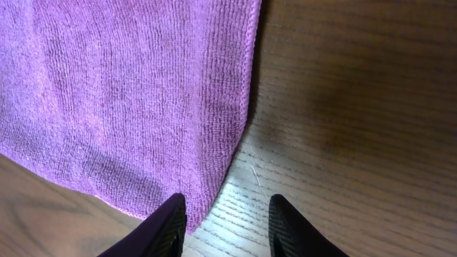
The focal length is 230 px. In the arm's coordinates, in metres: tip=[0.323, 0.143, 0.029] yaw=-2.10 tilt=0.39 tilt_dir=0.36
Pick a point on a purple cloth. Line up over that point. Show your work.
Purple cloth: pixel (126, 71)
Where the gripper would land: (248, 175)
Gap right in the picture ≈ -0.073 m
Gap up in the picture ≈ 0.059 m
Picture right, in the arm's axes = (cos(yaw), sin(yaw)) = (cos(-2.10), sin(-2.10)) = (-0.505, -0.863)
Picture up, in the arm's axes = (-sin(yaw), cos(yaw)) = (0.863, -0.505)
Move = gap right × picture right + gap up × picture up = -0.073 × (-0.505, -0.863) + 0.059 × (0.863, -0.505) = (0.088, 0.033) m
Goal = tip + move = (0.323, 0.143) + (0.088, 0.033) = (0.411, 0.176) m
Distance to move = √(0.088² + 0.033²) = 0.094 m
Lined up before the move (within 0.02 m)? 0.094 ≥ 0.02, so no
